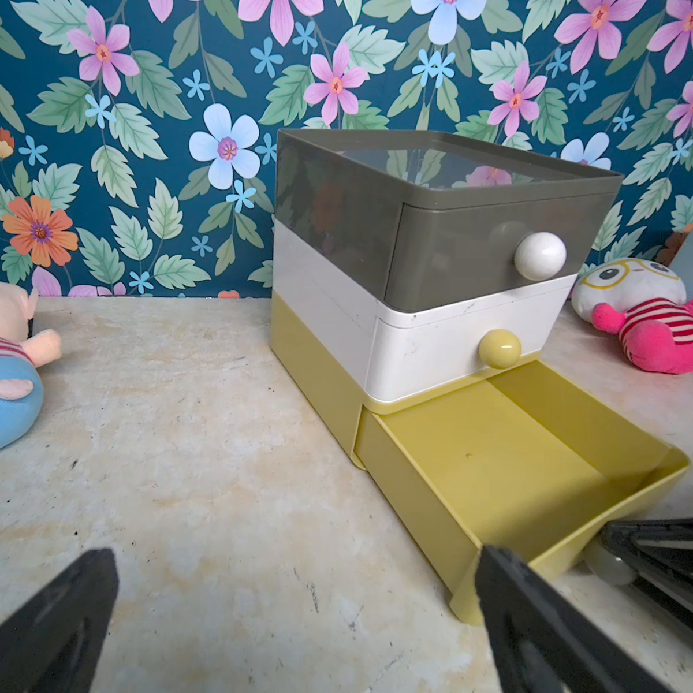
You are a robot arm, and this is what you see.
[request] Is the yellow drawer at [509, 463] left or right of the robot hand?
[reply] right
[request] Does the white knob at [539, 253] lie left or right of the jaws?
[reply] right
[request] Approach-axis distance from fingertips to the yellow drawer at [509, 463], please. Measure in m.
[reply] 0.199
[request] Fingertips to the yellow knob at [501, 347]: how far? Measure in m.
[reply] 0.243
